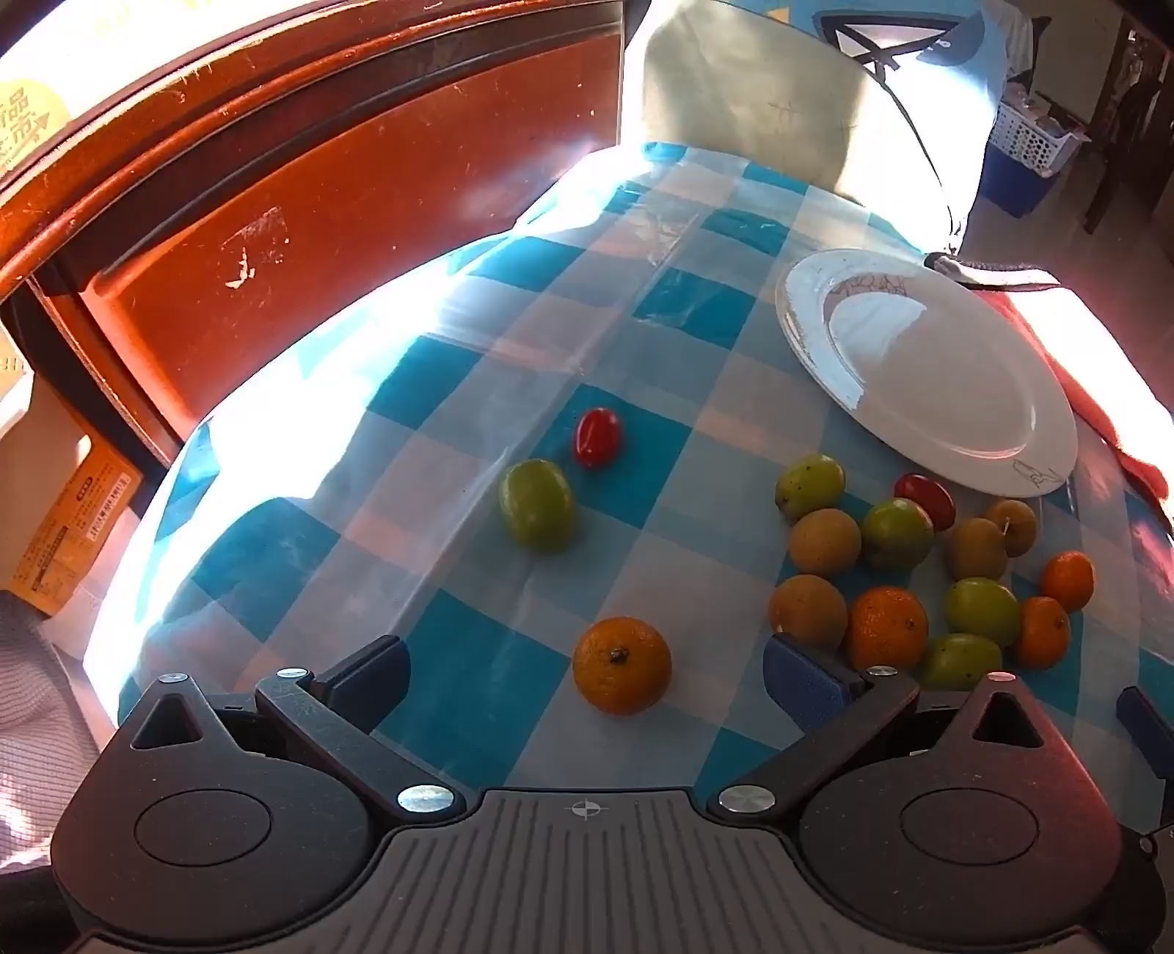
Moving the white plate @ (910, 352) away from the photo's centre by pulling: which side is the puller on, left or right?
right
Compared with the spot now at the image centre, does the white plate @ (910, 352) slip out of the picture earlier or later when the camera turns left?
earlier
